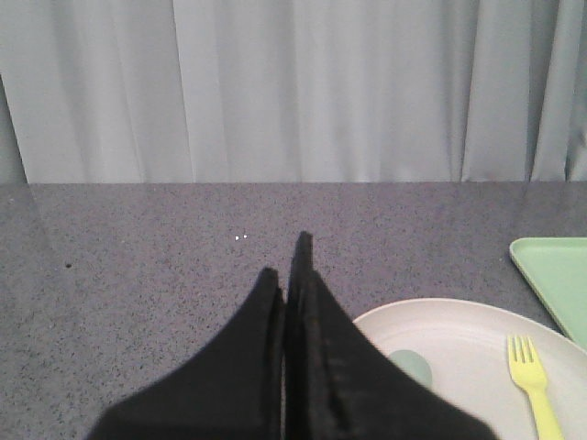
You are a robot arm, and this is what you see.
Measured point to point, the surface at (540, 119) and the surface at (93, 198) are 0.706 metres apart.
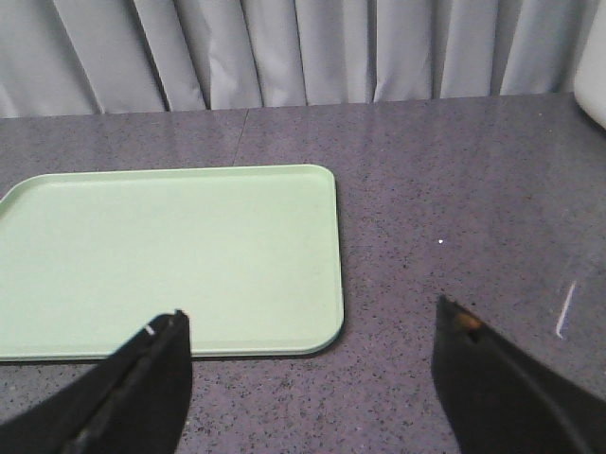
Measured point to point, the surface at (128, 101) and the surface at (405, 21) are 0.430 metres apart.
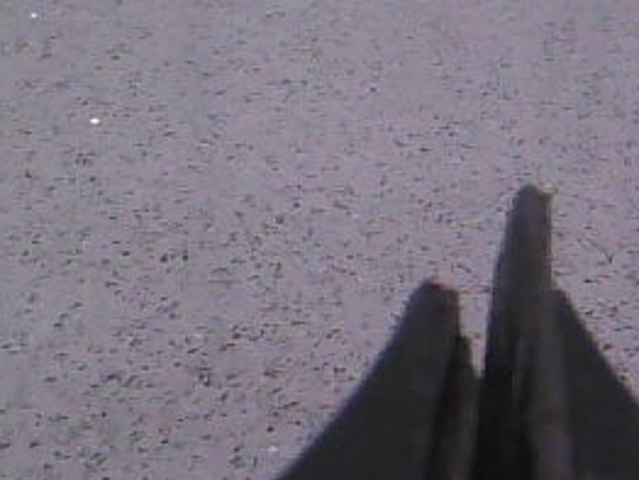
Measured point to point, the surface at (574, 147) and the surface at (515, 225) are 0.364 metres apart.
